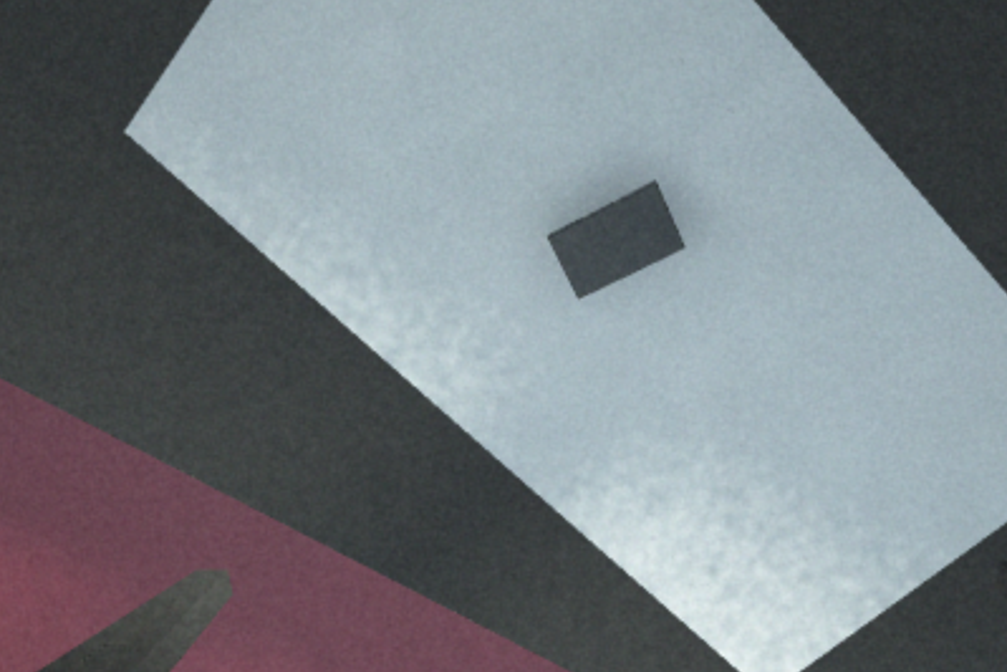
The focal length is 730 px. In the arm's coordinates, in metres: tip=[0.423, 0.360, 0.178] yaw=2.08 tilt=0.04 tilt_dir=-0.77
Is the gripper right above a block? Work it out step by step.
Block: pixel (617, 241)
Going straight down, the gripper lands at: (626, 266)
Error right in the image ≈ -0.005 m
Error up in the image ≈ 0.012 m
Image right, in the arm's axes = (cos(yaw), sin(yaw)) = (cos(2.08), sin(2.08)) = (-0.487, 0.873)
Image up, in the arm's axes = (-sin(yaw), cos(yaw)) = (-0.873, -0.487)
Move = error right × image right + error up × image up = -0.005 × (-0.487, 0.873) + 0.012 × (-0.873, -0.487) = (-0.008, -0.010) m
Goal = tip + move = (0.423, 0.360) + (-0.008, -0.010) = (0.415, 0.350) m
Distance to move = √((-0.008)² + (-0.010)²) = 0.013 m
Lined up (within 0.02 m)? 0.013 < 0.02, so yes
